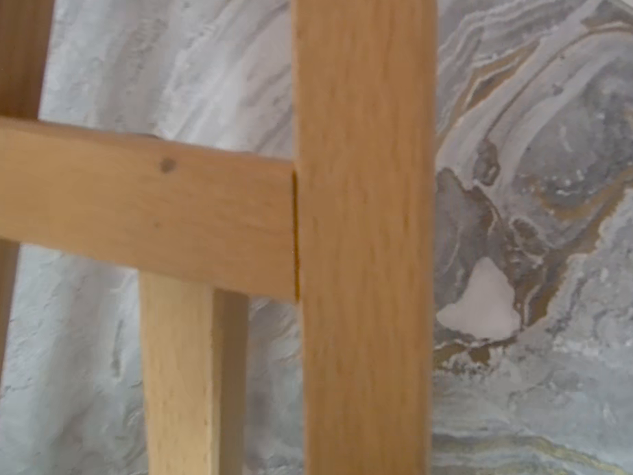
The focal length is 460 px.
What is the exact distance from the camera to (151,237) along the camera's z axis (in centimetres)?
7.9

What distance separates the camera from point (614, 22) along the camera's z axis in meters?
0.096

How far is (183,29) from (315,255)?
13.1 centimetres

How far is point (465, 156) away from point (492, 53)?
24 mm

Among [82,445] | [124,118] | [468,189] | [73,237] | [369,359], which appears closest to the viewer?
[369,359]

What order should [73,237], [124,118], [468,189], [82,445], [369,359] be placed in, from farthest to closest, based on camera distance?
[82,445], [124,118], [468,189], [73,237], [369,359]

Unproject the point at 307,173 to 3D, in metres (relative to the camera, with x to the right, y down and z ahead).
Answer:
(-0.001, -0.008, 0.063)

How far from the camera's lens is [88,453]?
0.212 m

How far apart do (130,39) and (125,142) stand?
0.390ft

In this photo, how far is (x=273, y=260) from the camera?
68 mm

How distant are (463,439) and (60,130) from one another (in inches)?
4.48

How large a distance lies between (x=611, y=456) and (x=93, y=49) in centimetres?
21.4

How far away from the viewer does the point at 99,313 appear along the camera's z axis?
201mm

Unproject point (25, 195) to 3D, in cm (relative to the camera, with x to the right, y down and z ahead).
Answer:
(-5.0, -0.7, 8.9)

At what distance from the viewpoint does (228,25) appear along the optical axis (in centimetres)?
15.6

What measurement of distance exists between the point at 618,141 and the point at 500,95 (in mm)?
29

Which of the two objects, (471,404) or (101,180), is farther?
(471,404)

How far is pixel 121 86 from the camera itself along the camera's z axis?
0.185 metres

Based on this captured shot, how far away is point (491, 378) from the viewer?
0.116 meters

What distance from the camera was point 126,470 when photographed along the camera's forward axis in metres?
0.201

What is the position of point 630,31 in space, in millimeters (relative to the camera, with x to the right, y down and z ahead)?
(70, -42, 94)

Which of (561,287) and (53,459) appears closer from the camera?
(561,287)
